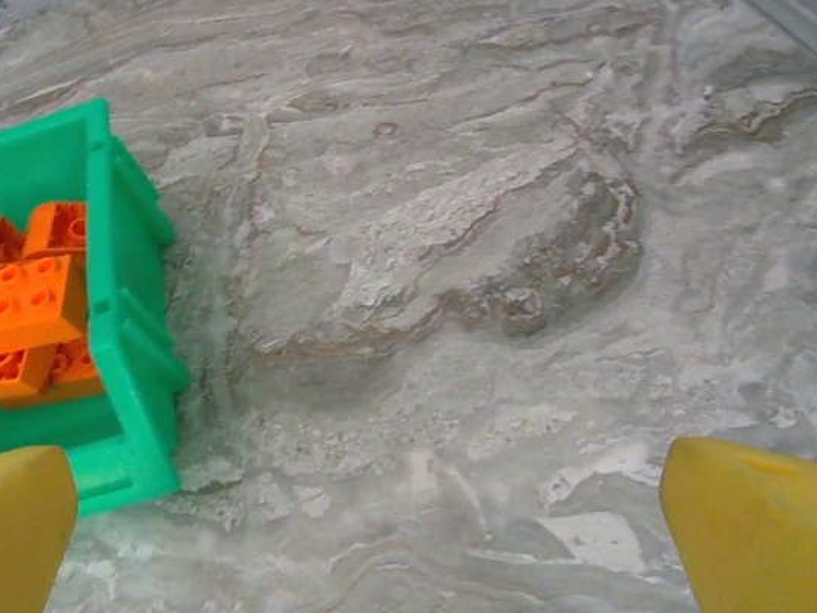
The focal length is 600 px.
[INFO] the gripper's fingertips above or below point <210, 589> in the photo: above
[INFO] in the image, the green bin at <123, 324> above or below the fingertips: above
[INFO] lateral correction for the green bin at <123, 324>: left
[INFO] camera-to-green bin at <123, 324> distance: 8.7 in
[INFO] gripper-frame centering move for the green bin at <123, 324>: left 3.5 in, then down 1.9 in
